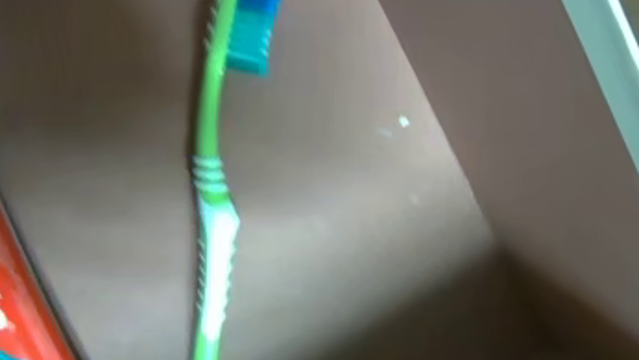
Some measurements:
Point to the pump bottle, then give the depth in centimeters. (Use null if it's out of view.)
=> null
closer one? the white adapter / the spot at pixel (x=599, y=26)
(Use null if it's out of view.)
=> null
Find the green toothbrush. Give the pixel, then the depth in centimeters. (Use null if it's out of view.)
=> (x=211, y=211), 17.6 cm
